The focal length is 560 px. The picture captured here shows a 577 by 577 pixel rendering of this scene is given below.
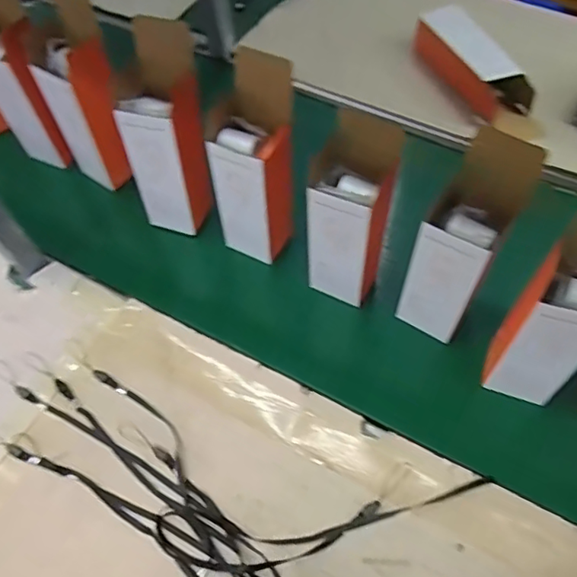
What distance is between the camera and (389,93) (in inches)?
33.32

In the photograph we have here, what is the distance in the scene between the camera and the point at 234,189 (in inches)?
23.58

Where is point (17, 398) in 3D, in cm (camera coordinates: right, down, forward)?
(-28.3, 11.5, 58.5)

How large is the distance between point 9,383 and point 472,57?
0.711m

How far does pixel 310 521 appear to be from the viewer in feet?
1.737

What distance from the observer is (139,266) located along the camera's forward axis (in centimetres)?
78.8

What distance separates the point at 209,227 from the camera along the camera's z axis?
2.297 feet

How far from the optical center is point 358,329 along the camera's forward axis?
0.674 metres

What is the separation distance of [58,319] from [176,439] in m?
0.207

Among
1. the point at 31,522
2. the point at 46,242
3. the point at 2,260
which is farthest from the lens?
the point at 46,242

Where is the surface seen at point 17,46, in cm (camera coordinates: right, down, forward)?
(-31.0, -27.6, 64.3)

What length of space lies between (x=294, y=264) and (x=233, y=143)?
0.584 ft

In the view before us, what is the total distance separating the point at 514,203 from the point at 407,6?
592mm

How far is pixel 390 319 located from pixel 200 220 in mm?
260

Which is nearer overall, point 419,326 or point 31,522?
point 31,522

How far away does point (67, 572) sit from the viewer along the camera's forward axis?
505 mm

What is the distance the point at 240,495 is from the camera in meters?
0.542

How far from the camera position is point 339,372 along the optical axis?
0.705 m

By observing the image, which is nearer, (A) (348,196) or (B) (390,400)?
(A) (348,196)

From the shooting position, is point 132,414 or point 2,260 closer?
point 132,414

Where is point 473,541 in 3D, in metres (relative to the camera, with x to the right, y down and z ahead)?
(0.168, 0.229, 0.508)

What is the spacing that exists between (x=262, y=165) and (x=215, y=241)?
17.7 centimetres

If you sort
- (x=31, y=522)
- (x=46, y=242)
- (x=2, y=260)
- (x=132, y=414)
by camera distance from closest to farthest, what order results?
(x=31, y=522) → (x=132, y=414) → (x=2, y=260) → (x=46, y=242)
